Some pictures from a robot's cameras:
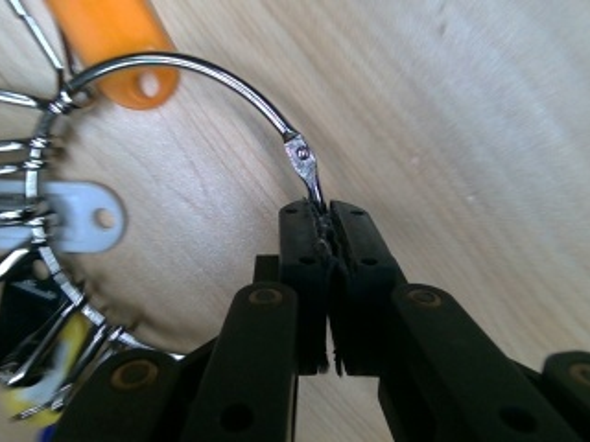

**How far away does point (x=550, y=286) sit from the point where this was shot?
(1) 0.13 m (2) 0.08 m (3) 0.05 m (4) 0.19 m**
(1)

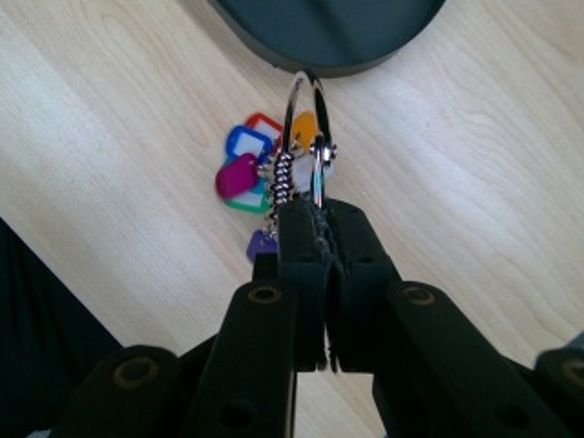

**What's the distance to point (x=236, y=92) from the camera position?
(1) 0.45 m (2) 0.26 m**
(2)

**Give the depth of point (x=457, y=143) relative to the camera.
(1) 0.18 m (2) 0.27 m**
(2)

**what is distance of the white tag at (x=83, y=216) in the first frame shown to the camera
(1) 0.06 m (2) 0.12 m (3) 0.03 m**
(2)

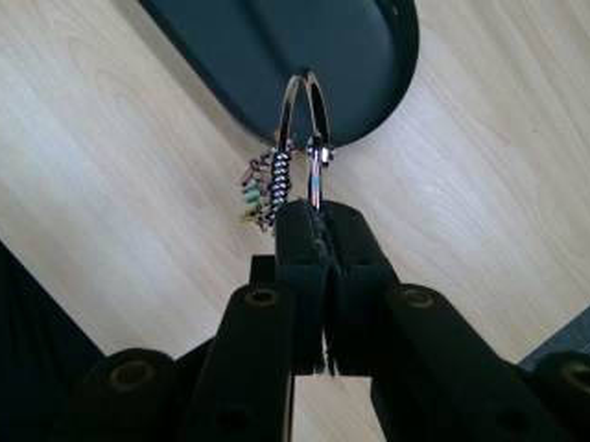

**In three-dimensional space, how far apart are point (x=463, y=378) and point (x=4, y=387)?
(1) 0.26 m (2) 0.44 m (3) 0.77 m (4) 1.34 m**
(2)

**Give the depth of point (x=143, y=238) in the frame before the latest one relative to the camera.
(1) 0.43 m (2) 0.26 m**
(2)

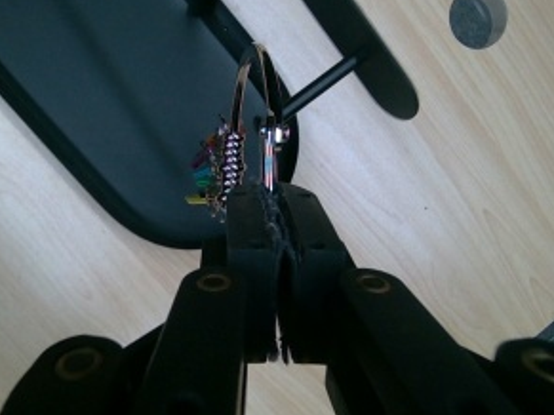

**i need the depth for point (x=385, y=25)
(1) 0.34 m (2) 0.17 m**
(1)

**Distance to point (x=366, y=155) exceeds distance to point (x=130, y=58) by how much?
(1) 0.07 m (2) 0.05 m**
(2)

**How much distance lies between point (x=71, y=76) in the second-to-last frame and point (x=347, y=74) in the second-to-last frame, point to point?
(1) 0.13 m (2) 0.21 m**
(2)

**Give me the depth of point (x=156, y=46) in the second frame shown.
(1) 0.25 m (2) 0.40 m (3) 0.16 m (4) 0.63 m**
(1)

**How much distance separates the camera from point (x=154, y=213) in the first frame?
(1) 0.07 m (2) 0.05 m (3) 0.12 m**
(3)

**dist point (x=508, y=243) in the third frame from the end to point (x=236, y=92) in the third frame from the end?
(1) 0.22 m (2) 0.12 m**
(1)

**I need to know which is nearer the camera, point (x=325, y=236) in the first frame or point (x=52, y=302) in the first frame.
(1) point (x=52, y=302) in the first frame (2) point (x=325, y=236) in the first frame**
(2)

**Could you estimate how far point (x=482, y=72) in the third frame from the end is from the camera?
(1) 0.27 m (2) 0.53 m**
(1)

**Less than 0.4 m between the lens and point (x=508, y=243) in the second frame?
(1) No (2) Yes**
(2)

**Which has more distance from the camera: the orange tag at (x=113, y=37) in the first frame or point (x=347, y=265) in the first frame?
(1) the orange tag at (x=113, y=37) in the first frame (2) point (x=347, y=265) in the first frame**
(1)

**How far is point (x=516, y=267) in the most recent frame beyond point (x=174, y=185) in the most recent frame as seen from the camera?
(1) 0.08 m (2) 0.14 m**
(1)

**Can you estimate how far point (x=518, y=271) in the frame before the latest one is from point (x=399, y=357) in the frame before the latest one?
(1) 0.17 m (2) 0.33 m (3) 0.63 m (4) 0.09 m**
(2)

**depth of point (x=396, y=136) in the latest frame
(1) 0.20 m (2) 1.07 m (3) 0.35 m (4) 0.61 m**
(3)

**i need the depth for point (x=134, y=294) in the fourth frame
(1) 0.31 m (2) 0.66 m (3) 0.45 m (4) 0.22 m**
(1)

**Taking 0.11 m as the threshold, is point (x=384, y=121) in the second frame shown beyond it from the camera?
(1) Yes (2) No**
(1)

